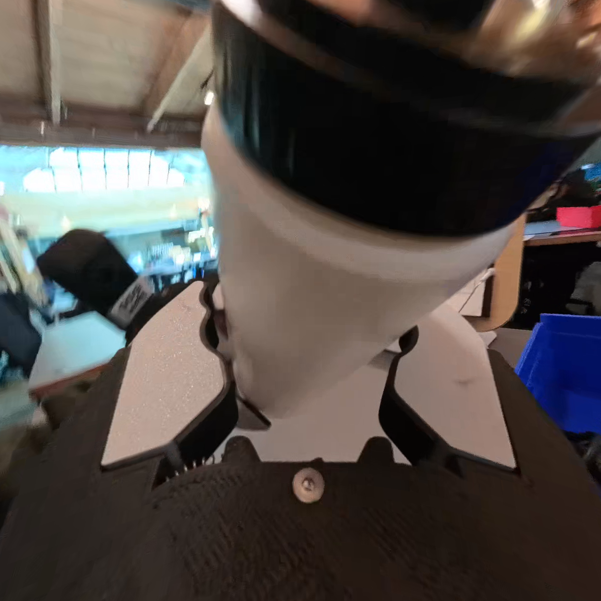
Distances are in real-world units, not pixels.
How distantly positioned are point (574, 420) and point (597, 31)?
7.377 metres

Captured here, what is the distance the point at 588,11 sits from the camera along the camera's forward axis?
3756 millimetres

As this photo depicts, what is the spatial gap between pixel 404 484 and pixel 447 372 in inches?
1.46

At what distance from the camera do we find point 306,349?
0.079m

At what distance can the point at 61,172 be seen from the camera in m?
4.805

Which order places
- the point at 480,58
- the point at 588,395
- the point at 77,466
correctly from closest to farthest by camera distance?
the point at 480,58 < the point at 77,466 < the point at 588,395

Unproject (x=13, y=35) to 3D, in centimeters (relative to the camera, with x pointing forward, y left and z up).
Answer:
(281.9, 291.1, 270.5)

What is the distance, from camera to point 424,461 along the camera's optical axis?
6.6 centimetres

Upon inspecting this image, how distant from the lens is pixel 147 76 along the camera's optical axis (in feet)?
12.426

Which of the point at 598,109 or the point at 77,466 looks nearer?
the point at 598,109

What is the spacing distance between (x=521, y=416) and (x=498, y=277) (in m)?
0.397

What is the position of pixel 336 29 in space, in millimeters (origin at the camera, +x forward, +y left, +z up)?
(33, -5, 34)

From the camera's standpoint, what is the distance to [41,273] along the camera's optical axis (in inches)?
6.46

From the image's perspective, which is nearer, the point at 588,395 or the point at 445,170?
the point at 445,170

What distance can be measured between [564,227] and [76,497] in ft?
6.575

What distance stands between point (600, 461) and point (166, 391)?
29.1 cm

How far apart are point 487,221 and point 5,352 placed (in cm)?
145.9

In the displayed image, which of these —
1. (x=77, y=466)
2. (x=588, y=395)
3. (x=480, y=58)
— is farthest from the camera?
(x=588, y=395)

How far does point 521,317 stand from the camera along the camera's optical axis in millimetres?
1635

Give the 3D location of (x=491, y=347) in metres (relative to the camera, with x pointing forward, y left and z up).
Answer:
(0.493, -0.356, -0.086)

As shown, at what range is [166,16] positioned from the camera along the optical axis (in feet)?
9.509

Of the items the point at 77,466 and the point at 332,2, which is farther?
the point at 77,466

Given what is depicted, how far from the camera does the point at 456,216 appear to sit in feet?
0.141
